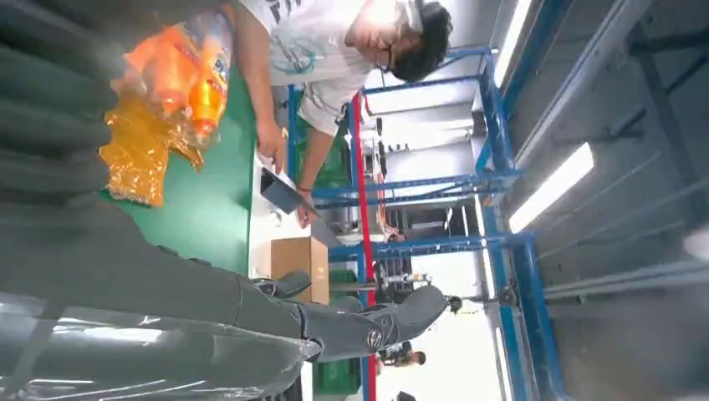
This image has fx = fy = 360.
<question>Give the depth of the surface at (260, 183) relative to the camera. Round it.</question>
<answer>About 106 cm</answer>
